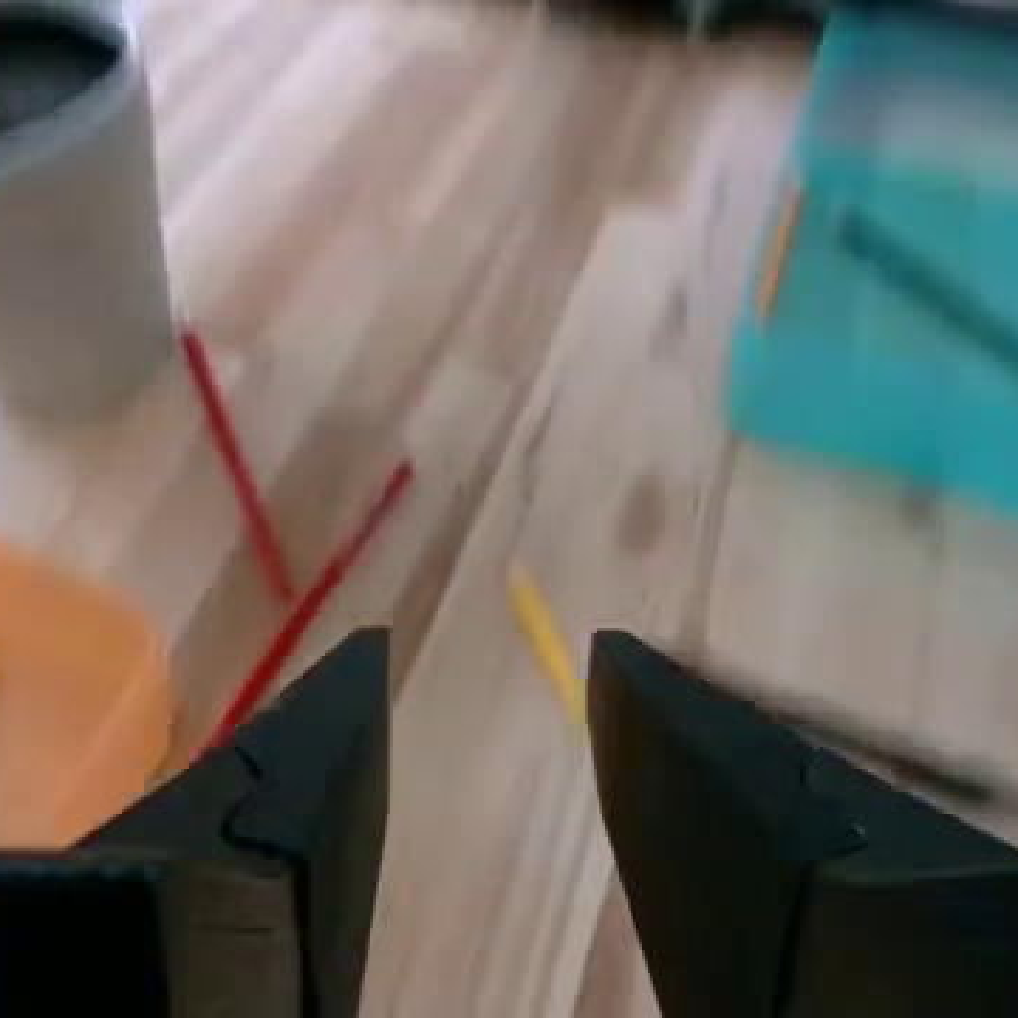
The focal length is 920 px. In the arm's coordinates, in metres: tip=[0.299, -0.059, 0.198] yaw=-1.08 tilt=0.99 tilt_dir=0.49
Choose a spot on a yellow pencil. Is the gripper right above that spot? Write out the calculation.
Yellow pencil: at (533, 609)
Spot straight below the gripper: (460, 994)
Gap right in the image ≈ 0.031 m
Gap up in the image ≈ 0.134 m
Image right, in the arm's axes = (cos(yaw), sin(yaw)) = (cos(-1.08), sin(-1.08)) = (0.471, -0.882)
Image up, in the arm's axes = (-sin(yaw), cos(yaw)) = (0.882, 0.471)
Move = gap right × image right + gap up × image up = 0.031 × (0.471, -0.882) + 0.134 × (0.882, 0.471) = (0.133, 0.036) m
New position = tip + move = (0.299, -0.059) + (0.133, 0.036) = (0.432, -0.023) m
Distance to move = √(0.133² + 0.036²) = 0.138 m
Lined up (within 0.02 m)? 0.138 ≥ 0.02, so no
